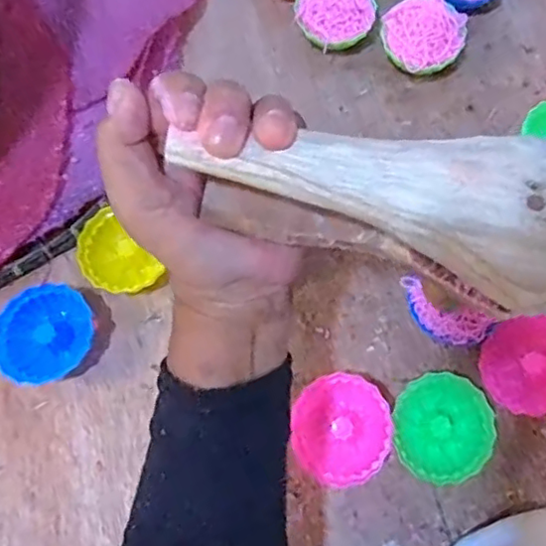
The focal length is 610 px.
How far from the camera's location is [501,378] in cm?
37.5

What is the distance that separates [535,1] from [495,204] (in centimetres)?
33.8

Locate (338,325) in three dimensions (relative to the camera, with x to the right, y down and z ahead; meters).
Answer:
(0.045, 0.034, 0.410)

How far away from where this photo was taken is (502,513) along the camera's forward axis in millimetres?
367

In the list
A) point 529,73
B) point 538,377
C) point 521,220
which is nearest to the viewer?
point 521,220

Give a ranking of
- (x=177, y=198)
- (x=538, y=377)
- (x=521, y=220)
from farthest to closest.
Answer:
(x=538, y=377), (x=177, y=198), (x=521, y=220)

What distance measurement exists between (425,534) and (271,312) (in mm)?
183

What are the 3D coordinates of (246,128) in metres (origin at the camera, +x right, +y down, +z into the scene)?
(-0.010, -0.055, 0.227)

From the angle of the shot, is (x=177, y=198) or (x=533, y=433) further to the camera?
(x=533, y=433)

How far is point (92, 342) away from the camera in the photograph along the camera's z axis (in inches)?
15.97

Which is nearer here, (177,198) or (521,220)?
(521,220)

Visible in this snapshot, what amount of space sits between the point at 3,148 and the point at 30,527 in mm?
247

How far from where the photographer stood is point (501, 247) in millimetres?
220

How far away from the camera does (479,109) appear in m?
0.435

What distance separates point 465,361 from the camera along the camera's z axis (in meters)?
0.390

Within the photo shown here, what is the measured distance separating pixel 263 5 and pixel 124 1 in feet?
0.352

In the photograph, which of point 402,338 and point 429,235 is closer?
point 429,235

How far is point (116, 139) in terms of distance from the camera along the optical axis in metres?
0.250

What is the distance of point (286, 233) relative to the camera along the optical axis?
26.6 centimetres

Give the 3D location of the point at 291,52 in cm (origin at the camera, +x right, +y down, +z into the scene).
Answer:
(1.5, -17.4, 46.3)

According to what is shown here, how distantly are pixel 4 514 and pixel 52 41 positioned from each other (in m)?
0.326

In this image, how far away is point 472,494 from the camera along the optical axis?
374 mm

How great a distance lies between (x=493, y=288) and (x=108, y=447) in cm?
27.9
